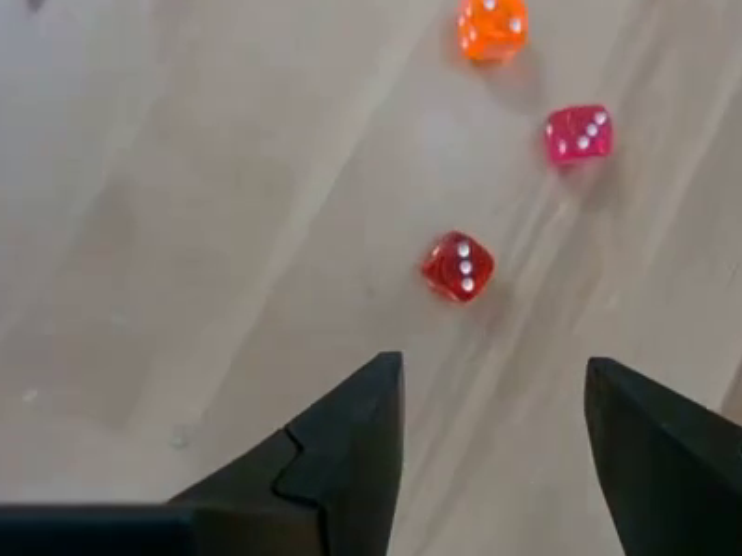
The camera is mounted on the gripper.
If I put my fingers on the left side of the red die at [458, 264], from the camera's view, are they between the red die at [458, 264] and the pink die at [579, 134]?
no
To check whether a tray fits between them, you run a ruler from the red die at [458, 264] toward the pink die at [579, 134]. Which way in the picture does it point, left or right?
right
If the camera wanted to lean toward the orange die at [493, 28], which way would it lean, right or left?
right
